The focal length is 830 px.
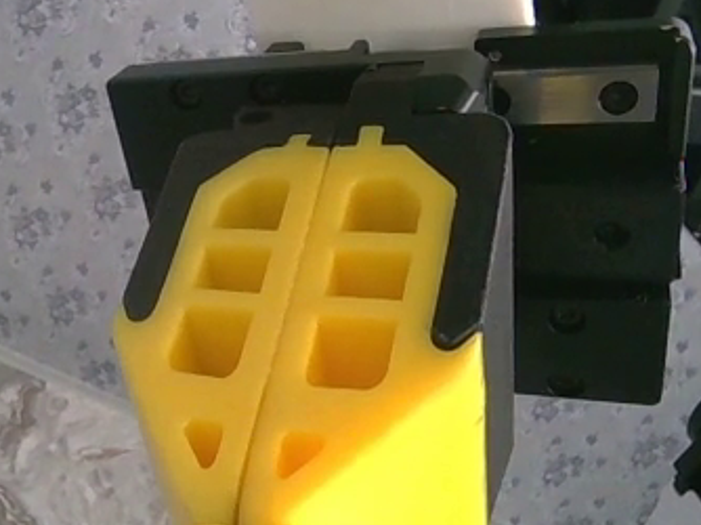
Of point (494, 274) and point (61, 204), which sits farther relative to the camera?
point (61, 204)

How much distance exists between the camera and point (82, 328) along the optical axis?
788 mm

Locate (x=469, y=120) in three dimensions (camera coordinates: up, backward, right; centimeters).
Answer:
(2.1, -12.4, 1.7)

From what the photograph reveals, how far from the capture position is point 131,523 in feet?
2.136

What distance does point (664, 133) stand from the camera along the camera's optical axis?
0.478 ft

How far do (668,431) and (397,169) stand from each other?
2.644 feet

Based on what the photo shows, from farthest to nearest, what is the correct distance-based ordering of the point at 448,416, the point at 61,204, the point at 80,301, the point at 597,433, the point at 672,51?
the point at 597,433
the point at 80,301
the point at 61,204
the point at 672,51
the point at 448,416

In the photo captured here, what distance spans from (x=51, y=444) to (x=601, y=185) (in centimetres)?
62.3

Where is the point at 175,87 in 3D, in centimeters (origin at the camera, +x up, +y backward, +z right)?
(3.2, -15.0, -3.2)

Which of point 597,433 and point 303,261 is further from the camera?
point 597,433

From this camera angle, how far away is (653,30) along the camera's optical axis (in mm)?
141

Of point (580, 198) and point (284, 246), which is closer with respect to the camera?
point (284, 246)

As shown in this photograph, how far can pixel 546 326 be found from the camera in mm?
159

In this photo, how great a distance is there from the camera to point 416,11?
0.152 meters

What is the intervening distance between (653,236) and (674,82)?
26 millimetres

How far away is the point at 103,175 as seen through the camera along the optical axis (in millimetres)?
706

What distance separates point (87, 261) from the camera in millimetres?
750

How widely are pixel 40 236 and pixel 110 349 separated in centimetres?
13.8

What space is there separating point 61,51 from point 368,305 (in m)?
0.619

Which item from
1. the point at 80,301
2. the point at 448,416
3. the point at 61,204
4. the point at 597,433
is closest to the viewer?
the point at 448,416

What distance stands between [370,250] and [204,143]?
3.7cm

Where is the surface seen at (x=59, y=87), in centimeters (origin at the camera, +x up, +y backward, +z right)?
(14.7, -66.5, -24.3)

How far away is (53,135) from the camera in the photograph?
2.253 ft
